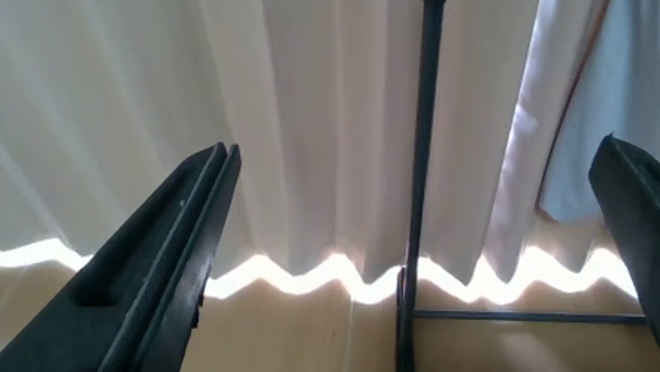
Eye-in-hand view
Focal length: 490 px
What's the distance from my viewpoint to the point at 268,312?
~1.130 meters.
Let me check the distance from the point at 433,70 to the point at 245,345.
~0.765 meters.
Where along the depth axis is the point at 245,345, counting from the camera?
~1.077 meters.
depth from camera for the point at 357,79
~0.797 meters.
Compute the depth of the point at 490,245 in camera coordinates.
~1.031 meters.
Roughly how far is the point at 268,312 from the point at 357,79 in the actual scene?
~0.599 meters.
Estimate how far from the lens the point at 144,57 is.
~0.817 meters.
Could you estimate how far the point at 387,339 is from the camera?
~1.044 meters.
